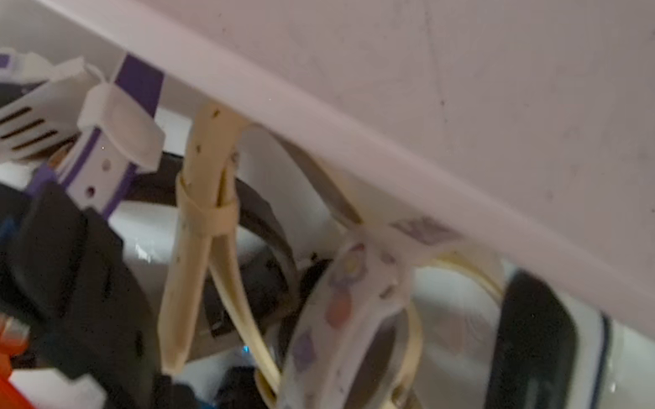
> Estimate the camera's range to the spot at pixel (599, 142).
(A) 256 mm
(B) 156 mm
B
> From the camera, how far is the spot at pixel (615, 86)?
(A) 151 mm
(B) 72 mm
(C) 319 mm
A
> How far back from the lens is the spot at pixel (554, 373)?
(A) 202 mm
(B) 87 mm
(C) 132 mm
C
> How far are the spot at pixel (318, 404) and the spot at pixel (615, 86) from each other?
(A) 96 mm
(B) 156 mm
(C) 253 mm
A
